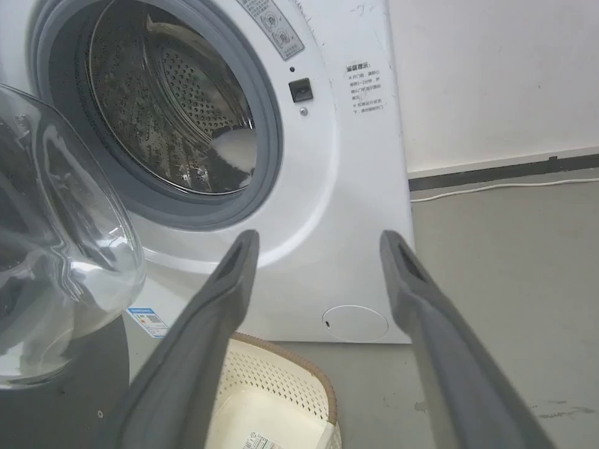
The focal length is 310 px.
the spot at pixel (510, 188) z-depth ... 0.81 m.
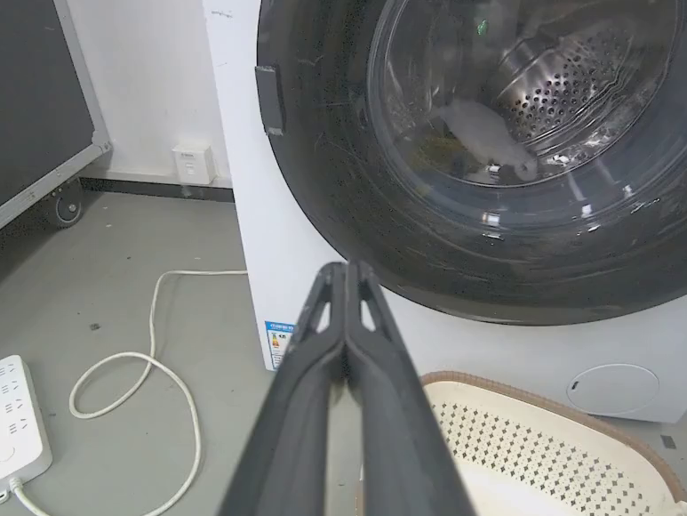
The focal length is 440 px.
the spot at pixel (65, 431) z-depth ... 0.66 m.
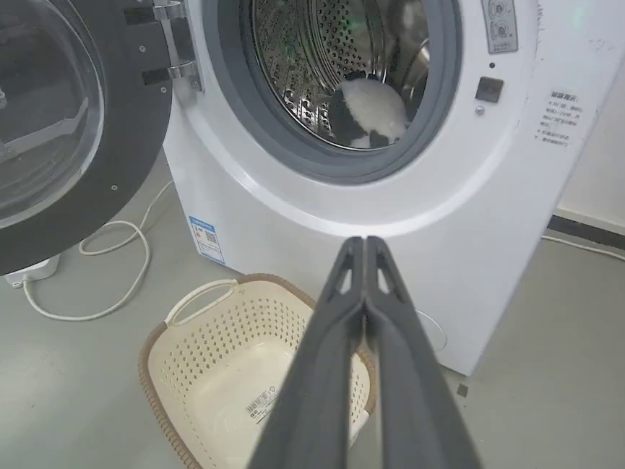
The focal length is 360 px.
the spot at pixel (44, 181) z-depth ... 0.44 m.
